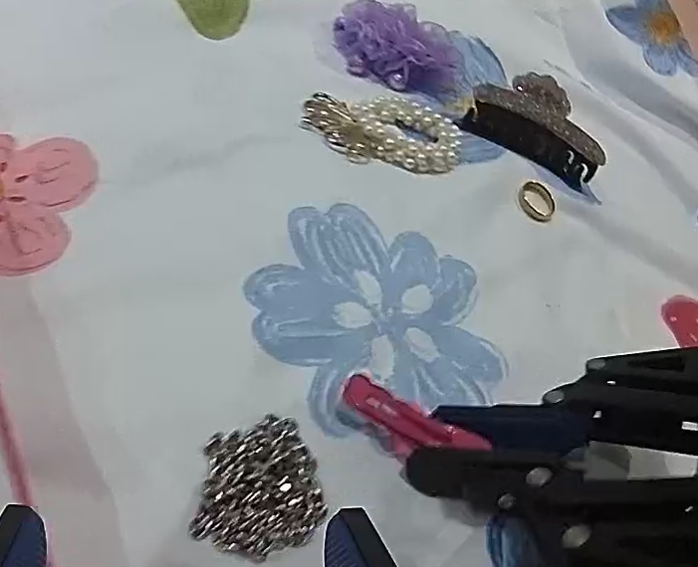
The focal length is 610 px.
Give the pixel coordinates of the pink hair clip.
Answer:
(372, 404)

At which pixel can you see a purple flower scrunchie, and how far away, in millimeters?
(397, 44), 359 millimeters

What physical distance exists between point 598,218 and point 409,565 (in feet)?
0.872

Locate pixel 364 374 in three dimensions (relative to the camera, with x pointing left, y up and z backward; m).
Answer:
(-0.006, -0.033, -0.227)

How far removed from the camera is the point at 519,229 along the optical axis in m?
0.321

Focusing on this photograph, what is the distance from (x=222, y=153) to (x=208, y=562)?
0.573 feet

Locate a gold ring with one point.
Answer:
(537,200)

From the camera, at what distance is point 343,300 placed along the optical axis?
0.798 feet

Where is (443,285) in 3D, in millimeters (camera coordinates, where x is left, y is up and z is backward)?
(-42, 0, -270)

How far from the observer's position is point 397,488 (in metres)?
0.200

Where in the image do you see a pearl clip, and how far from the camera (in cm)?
[382, 133], 31.2 cm

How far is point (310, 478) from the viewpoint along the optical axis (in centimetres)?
19.2

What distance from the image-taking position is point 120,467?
16.9 cm

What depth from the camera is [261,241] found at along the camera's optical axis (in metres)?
0.244

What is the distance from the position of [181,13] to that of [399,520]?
286 millimetres

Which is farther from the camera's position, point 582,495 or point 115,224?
point 115,224

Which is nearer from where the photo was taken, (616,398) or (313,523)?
(313,523)

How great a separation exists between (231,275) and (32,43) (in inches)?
6.56

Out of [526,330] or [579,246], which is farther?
[579,246]

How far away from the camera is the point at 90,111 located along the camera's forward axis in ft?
0.823

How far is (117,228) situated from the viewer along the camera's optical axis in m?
0.222
